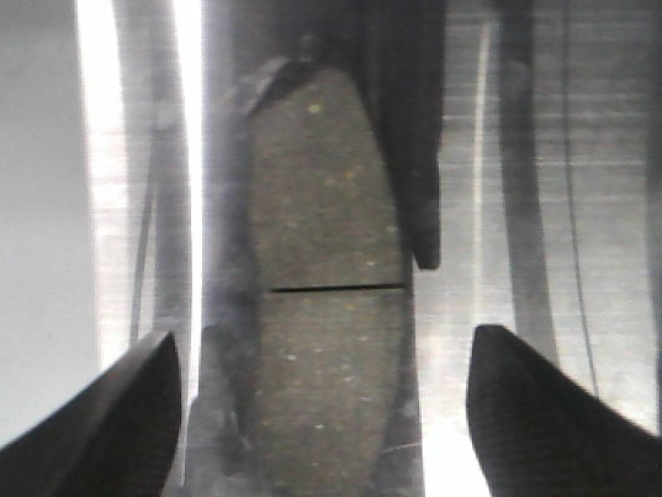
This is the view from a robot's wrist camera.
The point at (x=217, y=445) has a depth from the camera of 6.2 inches.
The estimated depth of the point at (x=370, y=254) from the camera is 5.4 inches.
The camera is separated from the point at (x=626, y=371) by 6.1 inches.
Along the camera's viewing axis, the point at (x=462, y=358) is 6.1 inches out.
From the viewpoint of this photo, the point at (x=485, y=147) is 5.7 inches away.
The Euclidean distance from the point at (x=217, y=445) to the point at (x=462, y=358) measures 2.6 inches.
